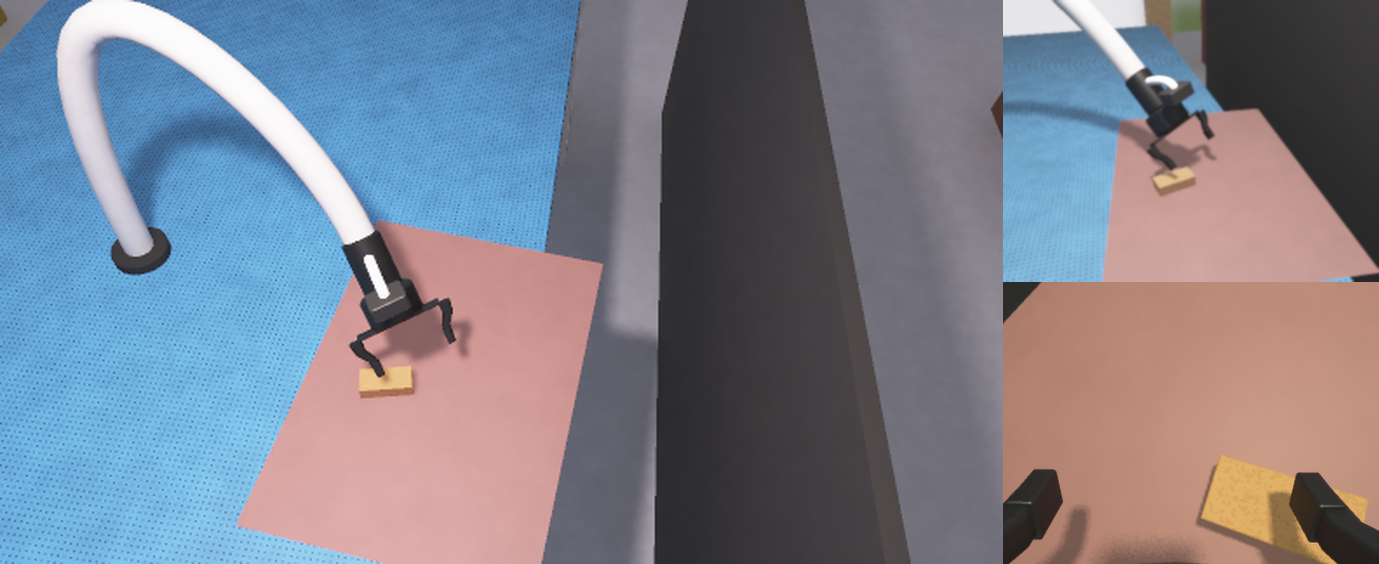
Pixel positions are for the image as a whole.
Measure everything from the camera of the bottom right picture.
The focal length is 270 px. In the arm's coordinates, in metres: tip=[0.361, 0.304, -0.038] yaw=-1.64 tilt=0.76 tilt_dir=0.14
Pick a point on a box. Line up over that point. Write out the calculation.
Box: pixel (1265, 507)
Going straight down, the gripper lands at: (1194, 494)
Gap right in the image ≈ 0.040 m
Gap up in the image ≈ -0.008 m
Image right, in the arm's axes = (cos(yaw), sin(yaw)) = (cos(-1.64), sin(-1.64)) = (-0.069, -0.998)
Image up, in the arm's axes = (-sin(yaw), cos(yaw)) = (0.998, -0.069)
Move = gap right × image right + gap up × image up = 0.040 × (-0.069, -0.998) + (-0.008) × (0.998, -0.069) = (-0.011, -0.039) m
Goal = tip + move = (0.361, 0.304) + (-0.011, -0.039) = (0.350, 0.265) m
Length of the move = √((-0.011)² + (-0.039)²) = 0.041 m
Lined up before the move (within 0.02 m)? 0.041 ≥ 0.02, so no
